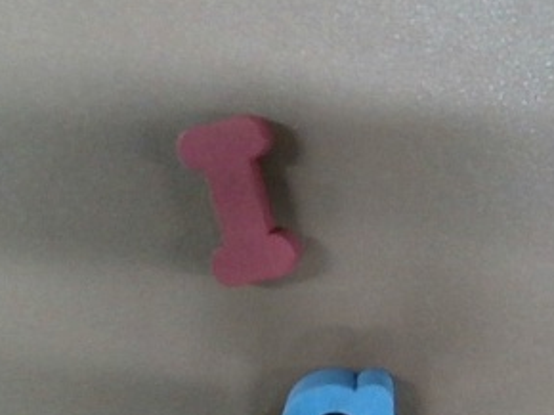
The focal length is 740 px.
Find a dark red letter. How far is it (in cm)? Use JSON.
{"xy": [241, 201], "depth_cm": 14.1}
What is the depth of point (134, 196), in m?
0.148
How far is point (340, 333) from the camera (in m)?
0.152
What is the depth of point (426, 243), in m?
0.149
